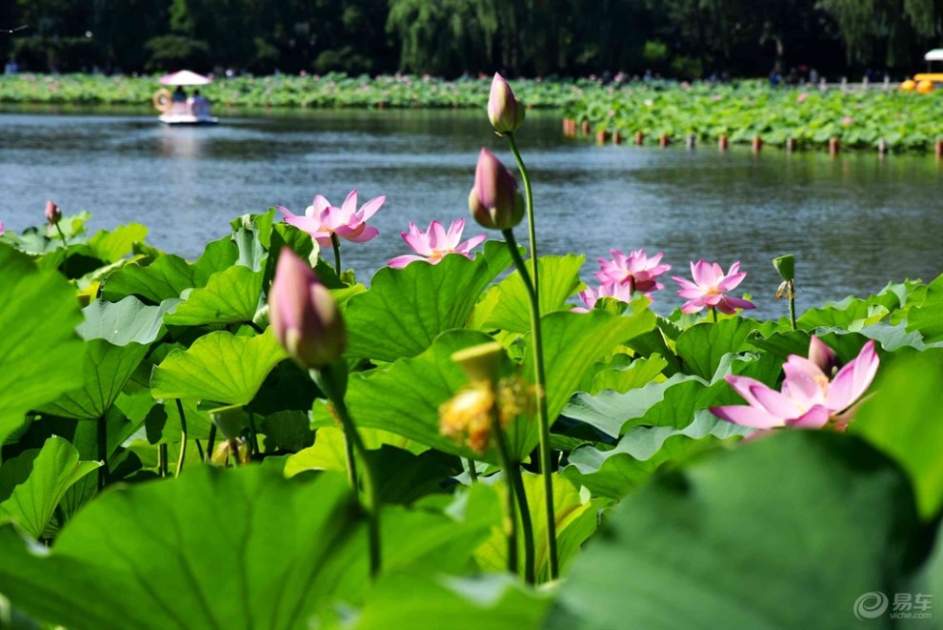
Who's closer to the camera, the pink lotus flower at (802, 395) or the closed lotus bud at (305, 314)?
Answer: closed lotus bud
0.1 meters of clearance, enough for the closed lotus bud at (305, 314)? Write 1 for yes and 0 for no.
Answer: 1
The pink lotus flower at (802, 395), length end to end (m)? No need to be exact.
Answer: 0.2
